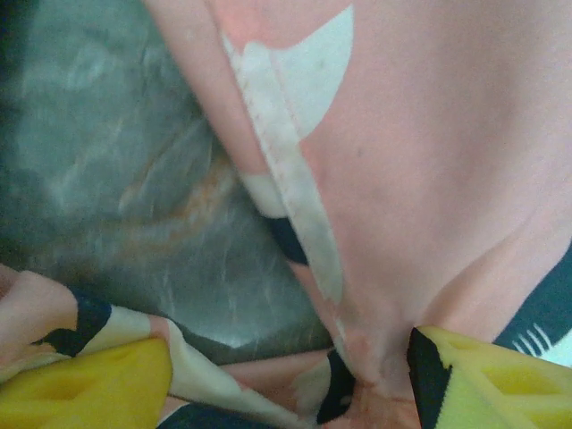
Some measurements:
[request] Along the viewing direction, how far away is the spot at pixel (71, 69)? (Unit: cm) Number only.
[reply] 6.7
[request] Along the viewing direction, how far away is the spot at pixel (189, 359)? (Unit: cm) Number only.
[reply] 8.6
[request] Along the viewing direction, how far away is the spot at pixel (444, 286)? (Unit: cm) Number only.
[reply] 9.6
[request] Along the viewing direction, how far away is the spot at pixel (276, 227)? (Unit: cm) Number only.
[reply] 8.3
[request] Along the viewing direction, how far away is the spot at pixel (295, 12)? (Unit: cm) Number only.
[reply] 7.2
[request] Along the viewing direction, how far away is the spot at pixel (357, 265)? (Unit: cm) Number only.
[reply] 9.0
